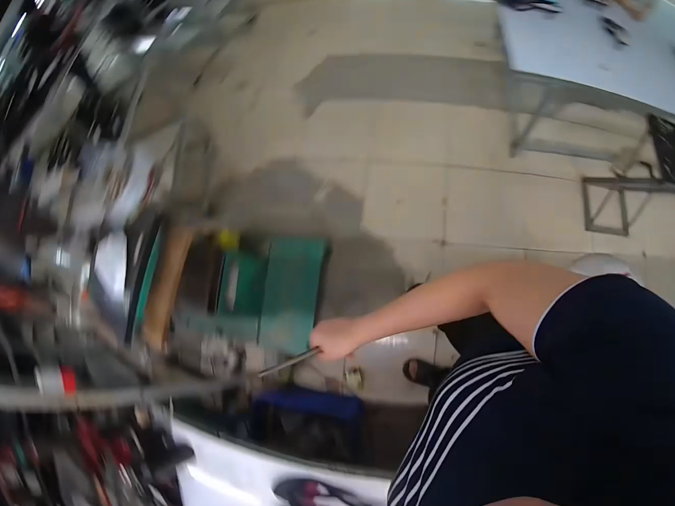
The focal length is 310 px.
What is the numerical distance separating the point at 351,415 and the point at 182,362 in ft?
3.203

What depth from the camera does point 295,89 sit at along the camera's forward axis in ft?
5.841

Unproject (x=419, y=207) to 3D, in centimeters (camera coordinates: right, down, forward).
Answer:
(37.3, -21.0, 138.8)

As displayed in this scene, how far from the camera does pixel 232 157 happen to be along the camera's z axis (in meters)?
1.608

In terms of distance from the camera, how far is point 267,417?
1.119 m

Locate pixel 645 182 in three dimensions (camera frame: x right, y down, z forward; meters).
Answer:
(1.405, -0.311, 0.891)

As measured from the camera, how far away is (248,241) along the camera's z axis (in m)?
1.419

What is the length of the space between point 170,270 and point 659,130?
1.527 m

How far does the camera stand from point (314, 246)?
1.344 meters

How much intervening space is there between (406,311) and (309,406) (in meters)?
0.940

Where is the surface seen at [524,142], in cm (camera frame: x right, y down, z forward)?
(87.3, -52.7, 122.5)

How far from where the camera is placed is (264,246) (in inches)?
54.83

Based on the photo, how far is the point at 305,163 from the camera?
155.3 centimetres

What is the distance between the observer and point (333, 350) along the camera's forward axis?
1.575 feet

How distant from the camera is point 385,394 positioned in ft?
4.136
